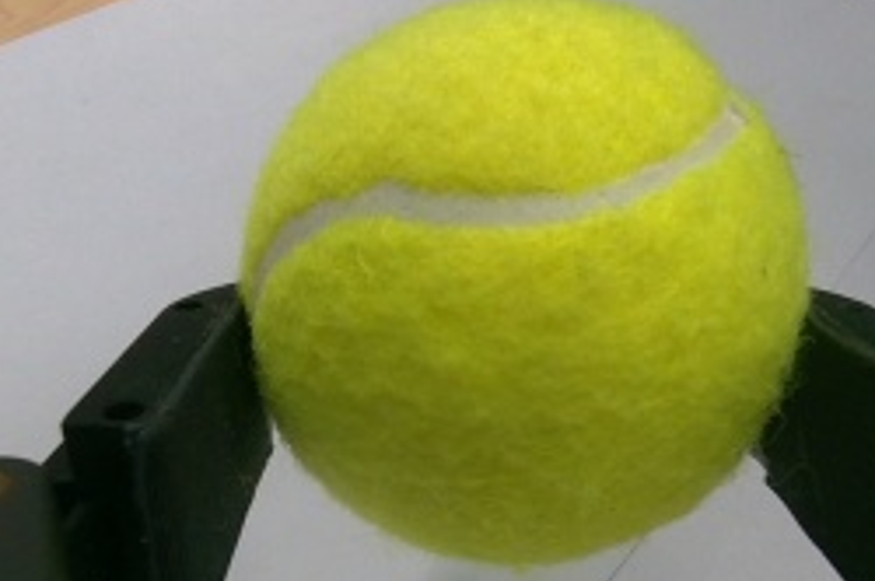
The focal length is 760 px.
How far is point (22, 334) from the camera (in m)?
0.217
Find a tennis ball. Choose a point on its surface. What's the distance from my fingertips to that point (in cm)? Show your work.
Where the fingertips would meet: at (495, 369), depth ≈ 10.8 cm
Tennis ball: at (526, 271), depth ≈ 5.9 cm
Ahead = object depth - fingertip depth = 5.9 - 10.8 = -4.9 cm
Right of the fingertips ≈ 0.0 cm
Down from the fingertips ≈ -0.6 cm
Straight-line distance = √(ahead² + right² + down²) = √((-4.9)² + 0.0² + (-0.6)²) = 4.9 cm
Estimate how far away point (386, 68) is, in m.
0.065
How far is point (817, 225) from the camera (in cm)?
28.8
